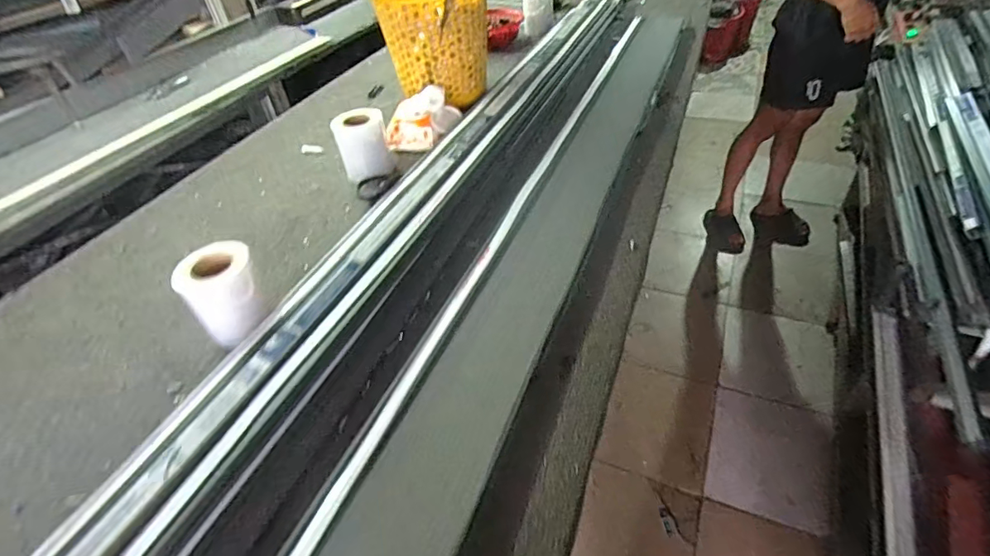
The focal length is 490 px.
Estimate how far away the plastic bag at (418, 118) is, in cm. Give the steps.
Opposite edges: (387, 146), (444, 92)
Physical span ≈ 15.5 cm
Span in pixels = sqrt((444 - 387)^2 + (146 - 92)^2) = 79 px
Distance from the camera = focal length * physical span / span in pixels = 490 * 15.5 / 79 = 96.1 cm
